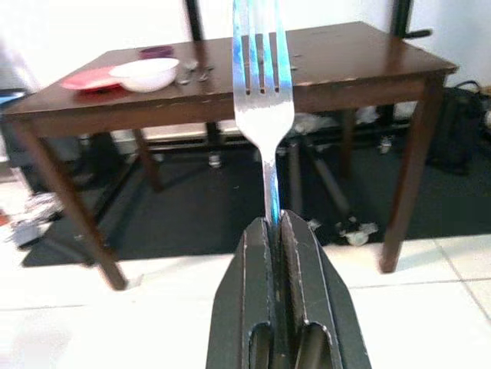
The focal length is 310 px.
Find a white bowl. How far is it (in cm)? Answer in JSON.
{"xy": [150, 81], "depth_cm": 69.6}
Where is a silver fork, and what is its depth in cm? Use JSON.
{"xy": [263, 108], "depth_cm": 12.7}
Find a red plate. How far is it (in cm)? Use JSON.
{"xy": [90, 80], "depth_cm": 78.5}
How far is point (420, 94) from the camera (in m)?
0.650
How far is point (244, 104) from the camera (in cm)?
13.0
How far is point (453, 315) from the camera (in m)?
0.845
